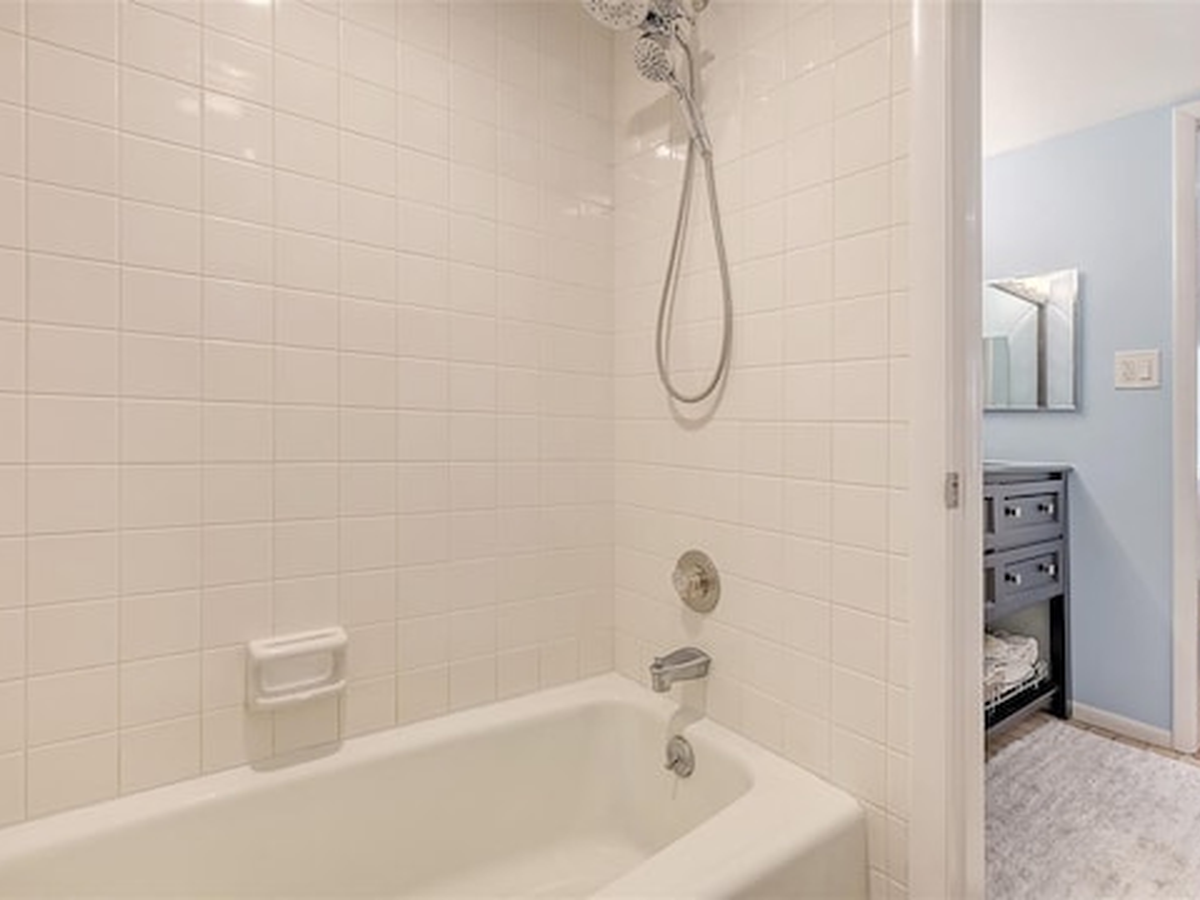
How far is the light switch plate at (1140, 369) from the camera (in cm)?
237.1
